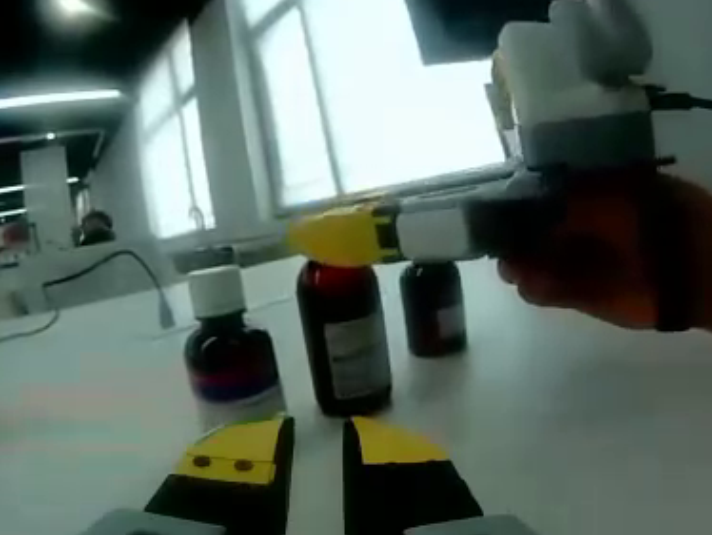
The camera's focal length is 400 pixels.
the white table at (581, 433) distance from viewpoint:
16.0 centimetres
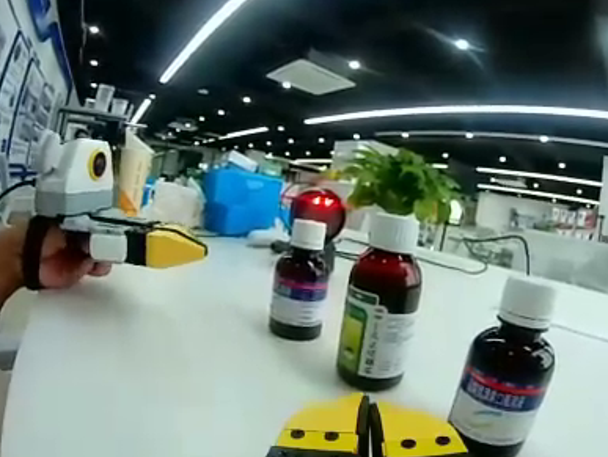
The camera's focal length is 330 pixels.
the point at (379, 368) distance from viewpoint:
19.7 centimetres
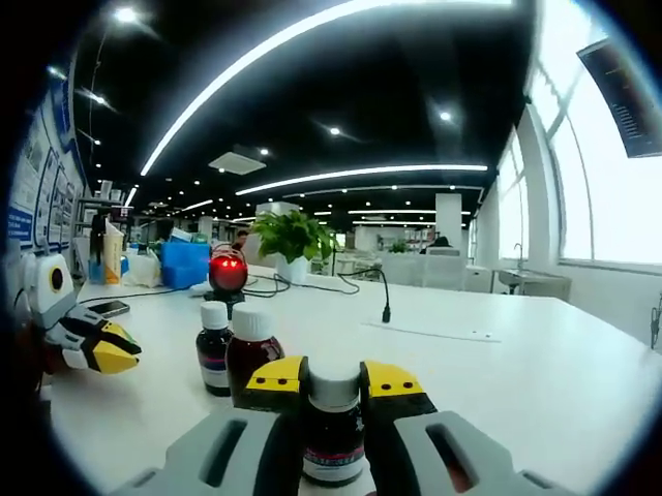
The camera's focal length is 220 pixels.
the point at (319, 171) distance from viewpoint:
435.0 centimetres
